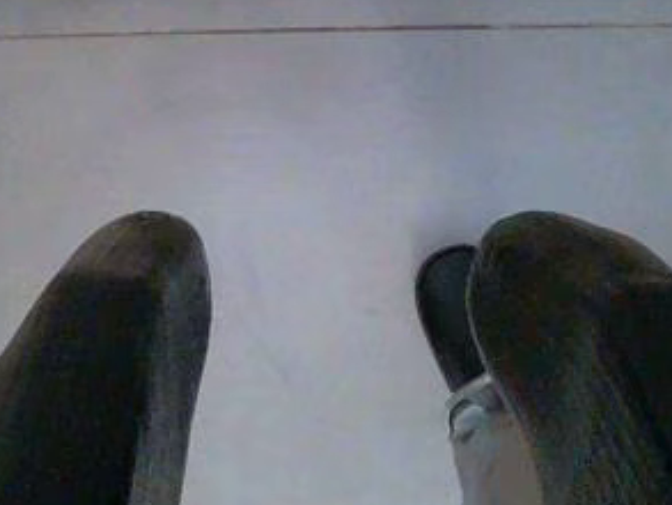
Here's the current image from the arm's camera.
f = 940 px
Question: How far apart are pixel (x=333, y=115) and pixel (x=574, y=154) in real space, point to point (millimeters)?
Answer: Approximately 176 mm.

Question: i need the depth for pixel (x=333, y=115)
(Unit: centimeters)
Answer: Depth: 67.8 cm.

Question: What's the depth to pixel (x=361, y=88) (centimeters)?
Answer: Around 67.4 cm.

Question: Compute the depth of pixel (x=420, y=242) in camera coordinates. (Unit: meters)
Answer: Estimated at 0.687 m.

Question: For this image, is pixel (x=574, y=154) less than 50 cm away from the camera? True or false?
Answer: false

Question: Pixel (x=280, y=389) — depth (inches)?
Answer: Pixel (x=280, y=389) sits about 27.7 in away.

